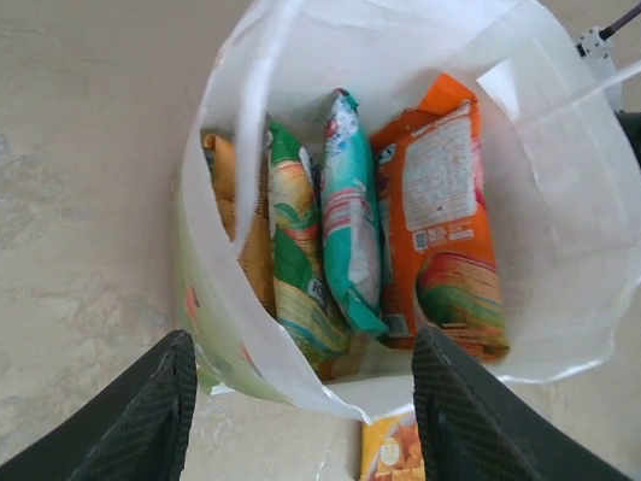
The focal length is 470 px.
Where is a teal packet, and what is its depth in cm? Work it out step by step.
Position in the image: (348, 198)
Edge pixels: (339, 89), (358, 331)
Apparent size = √((358 - 339)² + (331 - 89)²) = 243 px
Actual size ≈ 15.6 cm
Distance from the camera = focal length × actual size / apparent size = 470 × 15.6 / 243 = 30.2 cm
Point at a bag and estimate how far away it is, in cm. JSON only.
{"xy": [370, 29], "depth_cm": 24.9}
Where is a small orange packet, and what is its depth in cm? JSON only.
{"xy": [440, 275], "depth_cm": 28.2}
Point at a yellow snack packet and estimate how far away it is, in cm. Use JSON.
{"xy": [392, 453], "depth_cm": 38.9}
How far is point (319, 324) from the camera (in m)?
0.282
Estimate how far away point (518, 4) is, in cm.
23.1
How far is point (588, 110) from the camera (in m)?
0.236
